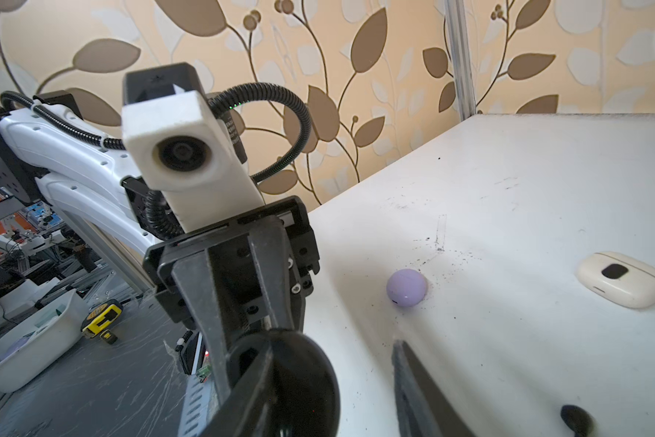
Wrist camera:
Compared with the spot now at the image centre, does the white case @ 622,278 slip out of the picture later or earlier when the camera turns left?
Earlier
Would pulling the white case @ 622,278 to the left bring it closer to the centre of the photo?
Yes
